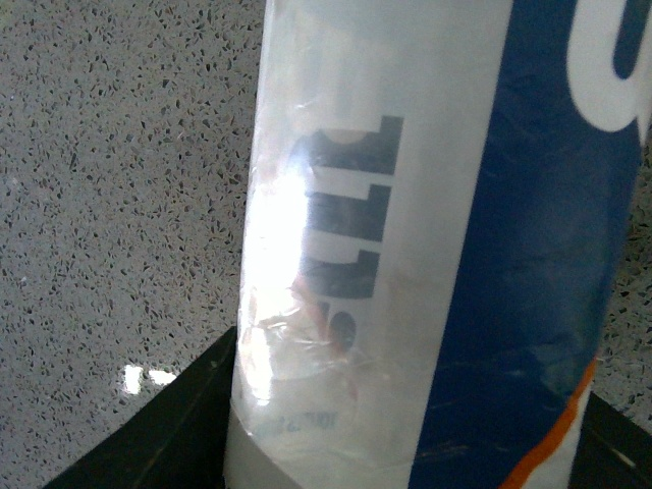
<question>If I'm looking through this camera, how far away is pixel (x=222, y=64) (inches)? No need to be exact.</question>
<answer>6</answer>
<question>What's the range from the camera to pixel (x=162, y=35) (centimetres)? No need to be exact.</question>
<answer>15</answer>
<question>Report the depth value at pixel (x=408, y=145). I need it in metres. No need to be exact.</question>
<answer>0.06</answer>
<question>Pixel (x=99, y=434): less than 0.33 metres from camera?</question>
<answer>Yep.</answer>
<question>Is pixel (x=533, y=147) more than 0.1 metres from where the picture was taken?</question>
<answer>Nope.</answer>
